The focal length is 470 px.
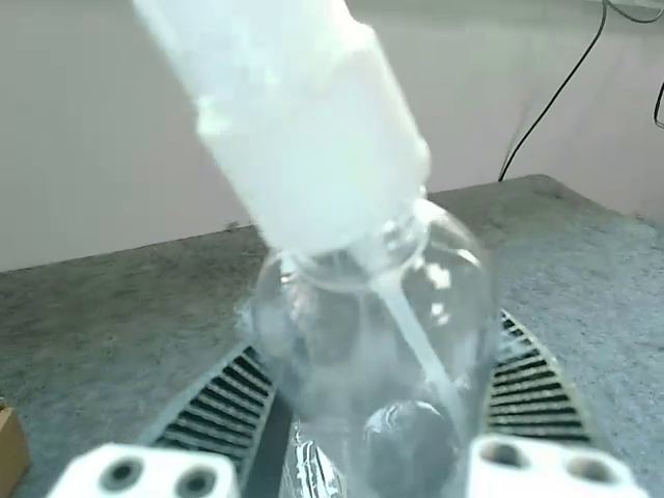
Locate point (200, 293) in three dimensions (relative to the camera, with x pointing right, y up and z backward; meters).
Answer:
(-0.108, -0.037, -0.387)

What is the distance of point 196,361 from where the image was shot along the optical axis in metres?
0.322

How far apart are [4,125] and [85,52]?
0.078 meters

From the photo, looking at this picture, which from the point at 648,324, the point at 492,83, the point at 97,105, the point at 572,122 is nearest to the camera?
the point at 97,105

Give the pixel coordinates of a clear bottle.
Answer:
(374, 323)

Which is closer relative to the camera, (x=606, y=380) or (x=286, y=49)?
(x=286, y=49)

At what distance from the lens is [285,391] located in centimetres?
10.5

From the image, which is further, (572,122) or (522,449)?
(572,122)

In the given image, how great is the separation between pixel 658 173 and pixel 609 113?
0.255 m

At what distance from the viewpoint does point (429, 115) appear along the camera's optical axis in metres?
0.543

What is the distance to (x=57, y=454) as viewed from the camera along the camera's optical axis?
0.255 metres

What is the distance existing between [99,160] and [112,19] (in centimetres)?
10.7

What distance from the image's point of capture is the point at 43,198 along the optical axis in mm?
372

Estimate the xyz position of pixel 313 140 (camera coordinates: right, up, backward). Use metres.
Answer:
(-0.003, 0.016, -0.068)

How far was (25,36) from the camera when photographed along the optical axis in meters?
0.316

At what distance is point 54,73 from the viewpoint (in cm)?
33.6

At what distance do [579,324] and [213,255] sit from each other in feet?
1.068

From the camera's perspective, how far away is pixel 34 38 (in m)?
0.319
